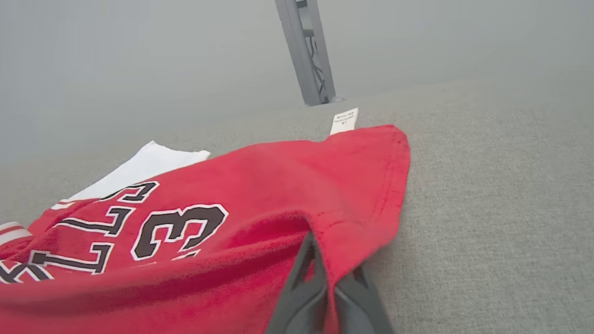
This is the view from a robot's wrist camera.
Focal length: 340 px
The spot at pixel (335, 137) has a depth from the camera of 30.0 centimetres.
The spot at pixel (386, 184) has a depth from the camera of 23.8 centimetres.
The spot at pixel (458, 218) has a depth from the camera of 20.9 centimetres.
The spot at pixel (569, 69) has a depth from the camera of 35.8 centimetres.
